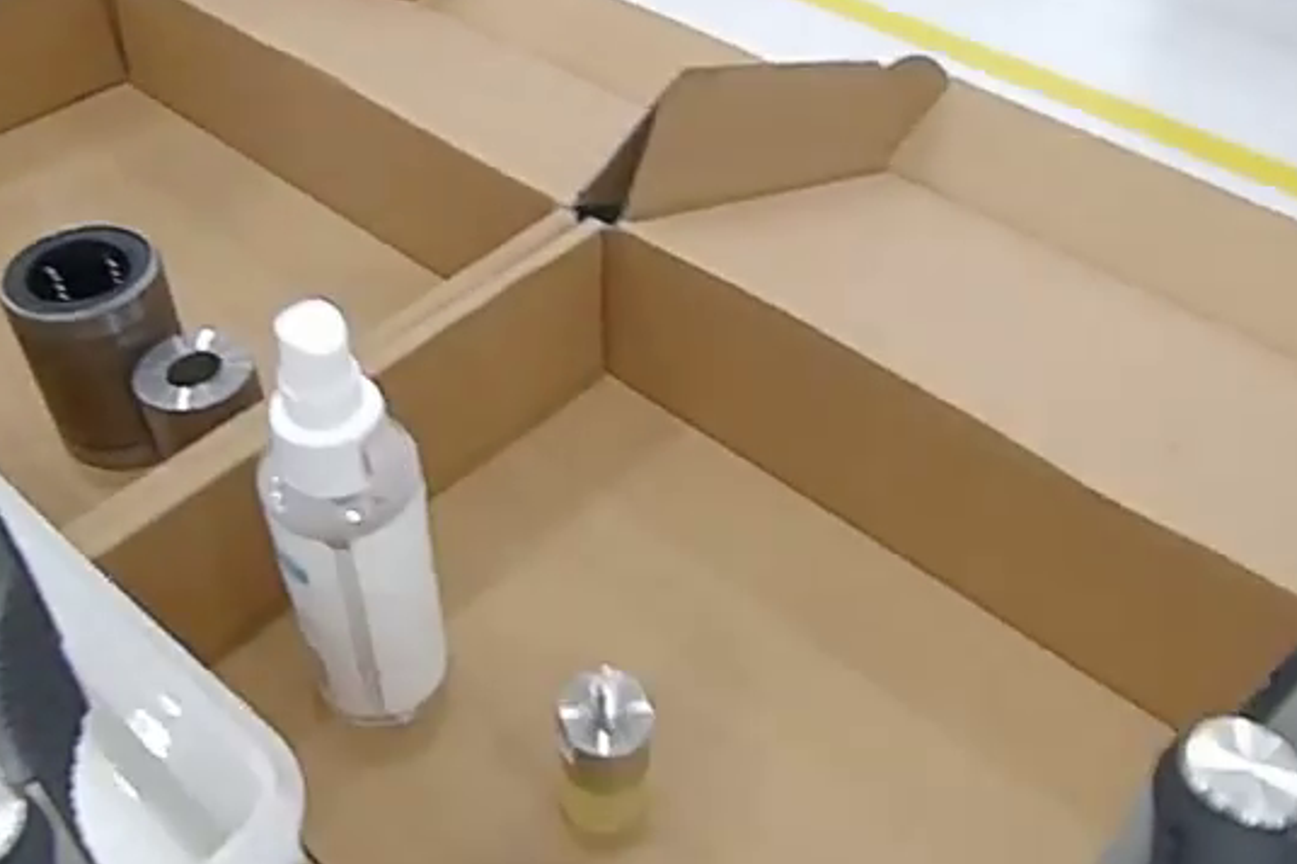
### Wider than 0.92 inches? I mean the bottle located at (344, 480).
yes

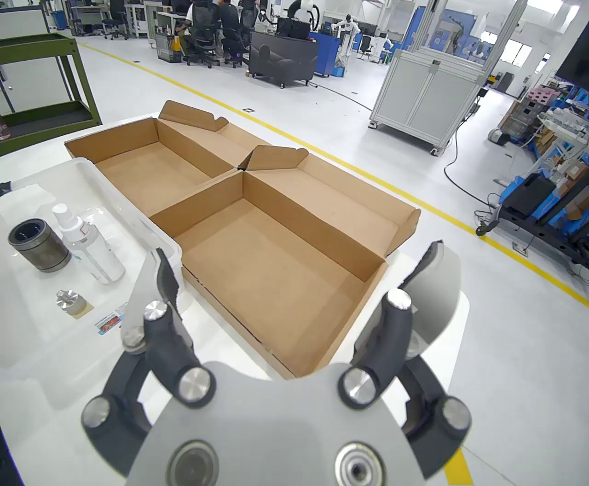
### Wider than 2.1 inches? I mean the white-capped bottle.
no

